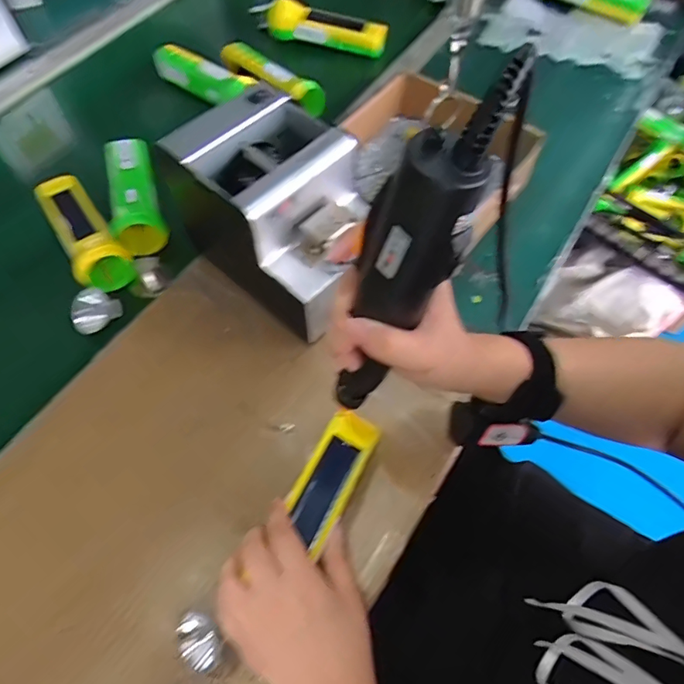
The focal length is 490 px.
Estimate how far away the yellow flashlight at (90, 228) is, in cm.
54.4
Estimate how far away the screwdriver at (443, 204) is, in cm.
27.4
